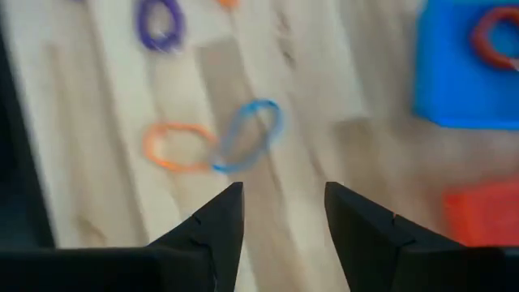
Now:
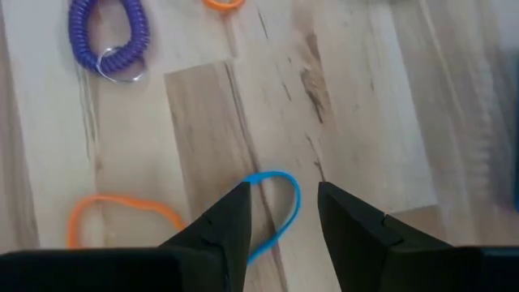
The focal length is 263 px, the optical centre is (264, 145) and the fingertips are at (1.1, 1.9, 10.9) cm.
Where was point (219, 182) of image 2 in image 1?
[231, 109]
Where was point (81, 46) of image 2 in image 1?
[141, 32]
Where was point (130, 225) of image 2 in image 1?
[180, 140]
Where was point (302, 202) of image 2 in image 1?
[284, 119]
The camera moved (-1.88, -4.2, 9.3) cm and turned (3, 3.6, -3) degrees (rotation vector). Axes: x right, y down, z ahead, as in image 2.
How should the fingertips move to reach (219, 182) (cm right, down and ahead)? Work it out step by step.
In image 1: (231, 109)
Lens distortion: small
With the camera's turn undone = (231, 109) rotated by (-3, -3.6, 3) degrees = (216, 121)
Disparity in y = 121 - 182 = -61 px
Pixels from centre = 121 - 145 = -24 px
Depth = (focal length * move down - pixels from centre * move ahead) / disparity = (263 * (-4.2) - (-24) * 9.3) / (-61) = (-1104.6 - (-223.2)) / (-61) = -881.4 / (-61) = 14.4 cm
Right of the camera = (x - centre x) * depth / focal length = (219 - 264) * 14.4 / 263 = -2.5 cm
Down from the camera = (y - centre y) * depth / focal length = (182 - 145) * 14.4 / 263 = 2.0 cm
Offset = (right, down, depth) - fingertips = (-2.5, 2.0, 14.4) - (1.1, 1.9, 10.9) = (-3.6, 0.1, 3.5) cm
Is that point where the fingertips would close? no
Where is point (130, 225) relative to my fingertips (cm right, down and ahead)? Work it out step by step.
In image 1: (180, 140)
Lens distortion: small
With the camera's turn undone = (180, 140) rotated by (-3, -3.6, 3) degrees = (161, 149)
Disparity in y = 149 - 225 = -76 px
Pixels from centre = 149 - 145 = 4 px
Depth = (focal length * move down - pixels from centre * move ahead) / disparity = (263 * (-4.2) - 4 * 9.3) / (-76) = (-1104.6 - 37.2) / (-76) = -1141.8 / (-76) = 15.0 cm
Right of the camera = (x - centre x) * depth / focal length = (130 - 264) * 15.0 / 263 = -7.6 cm
Down from the camera = (y - centre y) * depth / focal length = (225 - 145) * 15.0 / 263 = 4.6 cm
Offset = (right, down, depth) - fingertips = (-7.6, 4.6, 15.0) - (1.1, 1.9, 10.9) = (-8.7, 2.7, 4.1) cm
Is that point where the fingertips would close? no
